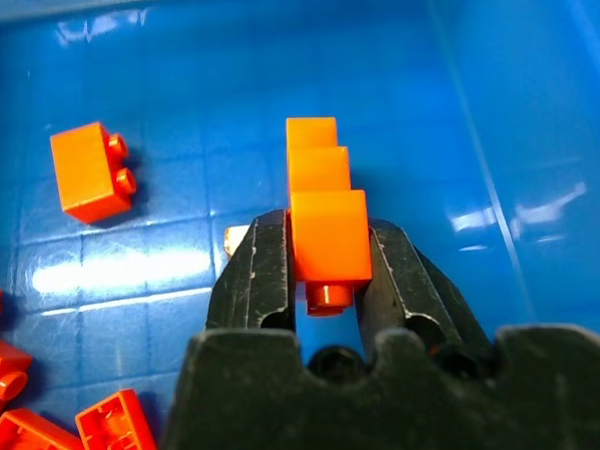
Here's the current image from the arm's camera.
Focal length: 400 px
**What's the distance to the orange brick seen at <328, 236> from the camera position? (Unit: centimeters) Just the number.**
8.8

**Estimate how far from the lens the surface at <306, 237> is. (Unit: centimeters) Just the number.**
8.8

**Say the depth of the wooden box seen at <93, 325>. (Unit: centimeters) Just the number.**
can't see any wooden box

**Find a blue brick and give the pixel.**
not found

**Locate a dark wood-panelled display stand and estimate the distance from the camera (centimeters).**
not in frame

